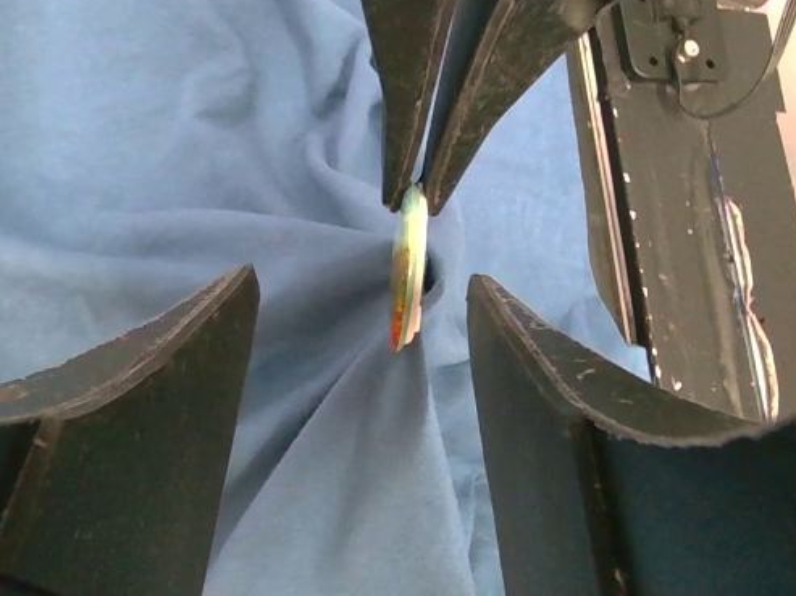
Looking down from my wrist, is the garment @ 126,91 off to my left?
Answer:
yes
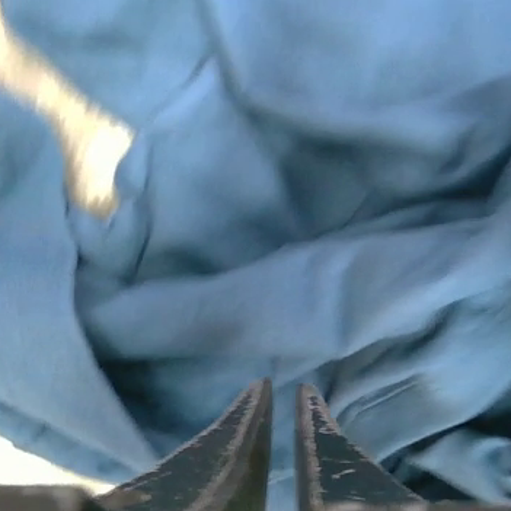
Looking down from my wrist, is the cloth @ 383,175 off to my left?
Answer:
no
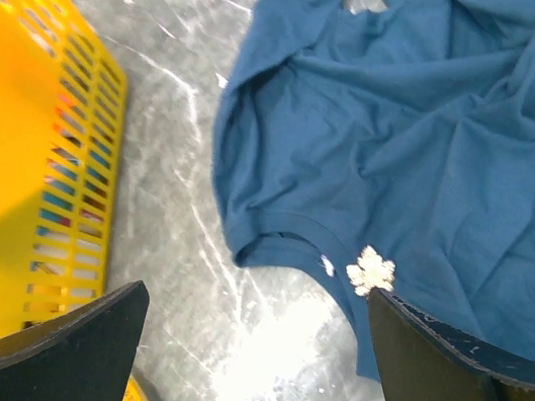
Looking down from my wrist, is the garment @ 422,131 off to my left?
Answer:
no
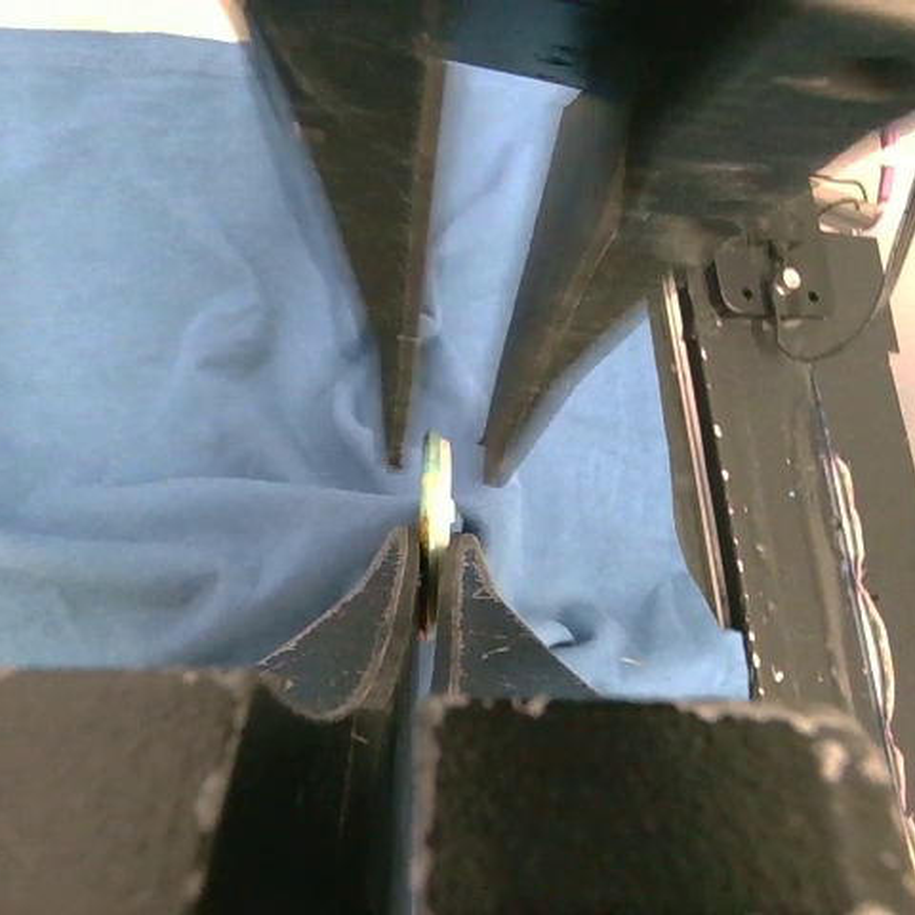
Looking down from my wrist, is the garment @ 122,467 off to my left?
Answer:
yes
